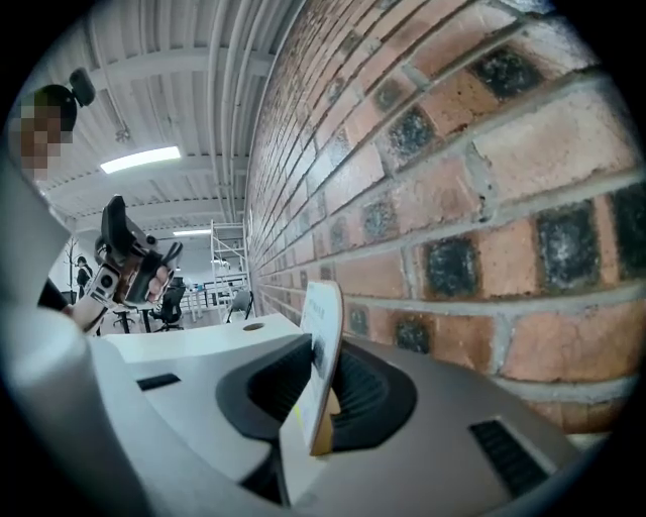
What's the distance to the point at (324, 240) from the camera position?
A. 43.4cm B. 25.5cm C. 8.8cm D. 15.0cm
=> B.
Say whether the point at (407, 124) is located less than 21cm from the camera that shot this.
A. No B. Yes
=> B.
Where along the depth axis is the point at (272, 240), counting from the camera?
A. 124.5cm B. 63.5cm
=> B.
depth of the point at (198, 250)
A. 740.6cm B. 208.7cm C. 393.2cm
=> C.
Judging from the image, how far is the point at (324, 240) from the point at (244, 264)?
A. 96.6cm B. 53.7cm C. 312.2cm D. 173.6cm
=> C.
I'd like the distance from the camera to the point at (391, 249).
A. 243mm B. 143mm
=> B.
